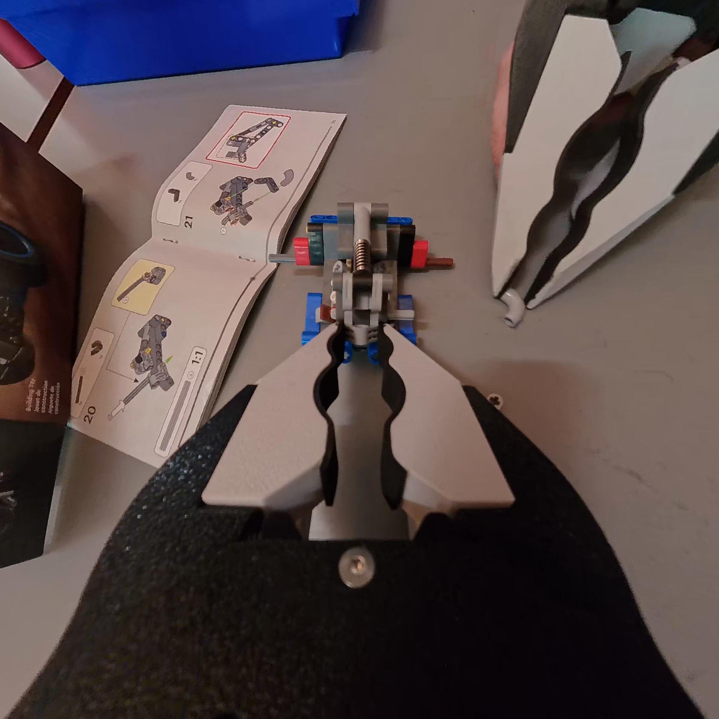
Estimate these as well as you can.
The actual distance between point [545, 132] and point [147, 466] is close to 0.248 metres.
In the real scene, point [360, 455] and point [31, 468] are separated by 0.174 metres, point to point.
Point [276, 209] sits 0.197 metres from the camera.
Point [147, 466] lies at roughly 0.169 metres from the camera.
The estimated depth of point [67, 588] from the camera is 0.155 metres.
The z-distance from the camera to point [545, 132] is 0.119 metres.
